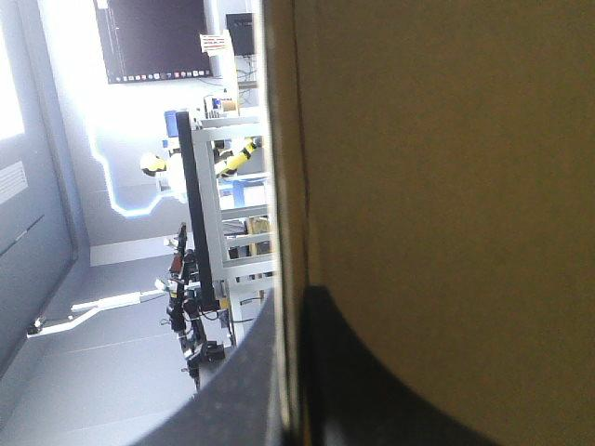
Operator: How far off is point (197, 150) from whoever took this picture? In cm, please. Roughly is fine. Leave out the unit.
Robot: 158
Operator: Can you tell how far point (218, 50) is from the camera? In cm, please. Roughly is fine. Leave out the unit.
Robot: 326
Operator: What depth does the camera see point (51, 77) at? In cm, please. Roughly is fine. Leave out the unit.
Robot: 468
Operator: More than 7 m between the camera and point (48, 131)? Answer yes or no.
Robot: No
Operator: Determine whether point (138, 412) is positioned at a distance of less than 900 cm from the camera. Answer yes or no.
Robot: Yes
